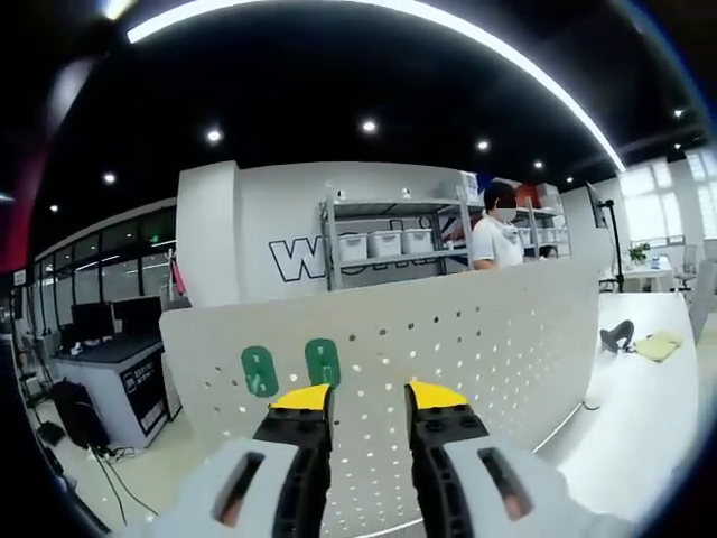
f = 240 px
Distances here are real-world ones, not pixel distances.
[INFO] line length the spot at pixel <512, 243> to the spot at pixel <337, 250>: 1.40 meters
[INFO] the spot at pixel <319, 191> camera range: 2.65 meters
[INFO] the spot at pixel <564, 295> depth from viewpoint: 0.27 meters
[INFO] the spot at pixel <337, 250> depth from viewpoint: 2.02 meters
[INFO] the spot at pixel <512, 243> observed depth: 1.42 meters
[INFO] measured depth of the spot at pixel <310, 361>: 0.17 meters
